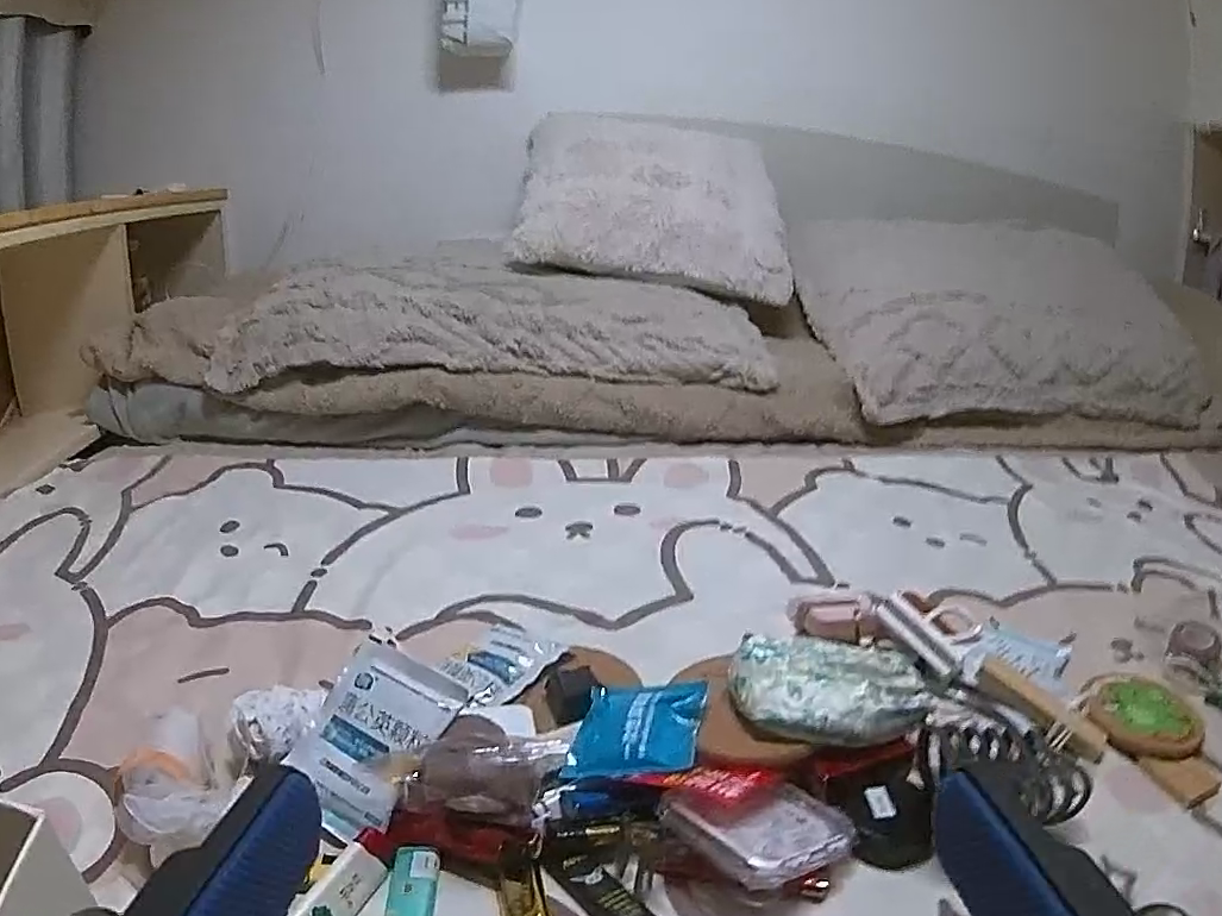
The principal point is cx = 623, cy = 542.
**Question:** What are the camera-frame x, y, z coordinates of the blue foil packet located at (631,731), in millimeters? The axes are x right, y down, z forward.
**Answer:** (5, 83, 349)

**Question:** Could you estimate the x, y, z coordinates of the gold lighter relative to the camera? I'd like them in millimeters, and the axes are x right, y down, z forward.
**Answer:** (-45, 144, 298)

